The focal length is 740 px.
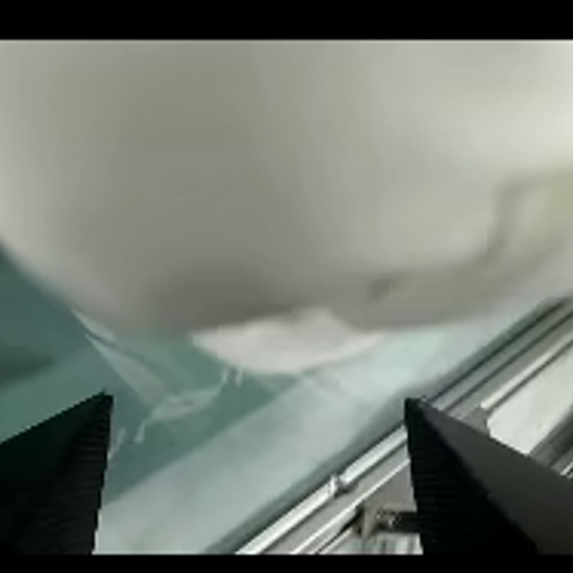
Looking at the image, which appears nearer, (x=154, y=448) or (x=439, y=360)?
(x=154, y=448)

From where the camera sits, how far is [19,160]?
0.450ft

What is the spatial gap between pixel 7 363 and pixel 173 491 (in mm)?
80

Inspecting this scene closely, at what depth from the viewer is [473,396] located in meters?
0.333

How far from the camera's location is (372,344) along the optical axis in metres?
0.258

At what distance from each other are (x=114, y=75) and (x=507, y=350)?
0.843 feet

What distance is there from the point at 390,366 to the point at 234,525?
8.2cm

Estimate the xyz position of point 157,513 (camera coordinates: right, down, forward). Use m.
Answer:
(-0.038, 0.068, 0.217)

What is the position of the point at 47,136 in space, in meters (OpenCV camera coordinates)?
(-0.045, -0.028, 0.139)

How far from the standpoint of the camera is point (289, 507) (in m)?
0.271

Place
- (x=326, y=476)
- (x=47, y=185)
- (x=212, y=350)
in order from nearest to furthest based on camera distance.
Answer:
(x=47, y=185) → (x=212, y=350) → (x=326, y=476)

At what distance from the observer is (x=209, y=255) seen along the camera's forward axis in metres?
0.179

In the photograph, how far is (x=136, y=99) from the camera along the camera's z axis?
0.148m

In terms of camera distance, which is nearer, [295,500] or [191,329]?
[191,329]

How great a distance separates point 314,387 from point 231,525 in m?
0.056

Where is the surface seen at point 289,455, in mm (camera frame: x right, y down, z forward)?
(1, 59, 254)

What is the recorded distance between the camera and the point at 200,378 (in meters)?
0.204

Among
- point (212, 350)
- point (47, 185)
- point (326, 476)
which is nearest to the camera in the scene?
point (47, 185)

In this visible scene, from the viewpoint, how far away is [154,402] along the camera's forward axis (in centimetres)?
19.5

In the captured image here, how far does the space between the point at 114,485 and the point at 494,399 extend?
0.675 ft

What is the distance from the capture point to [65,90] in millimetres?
137

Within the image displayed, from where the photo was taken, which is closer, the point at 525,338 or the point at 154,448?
the point at 154,448

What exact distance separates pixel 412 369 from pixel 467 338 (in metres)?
0.037
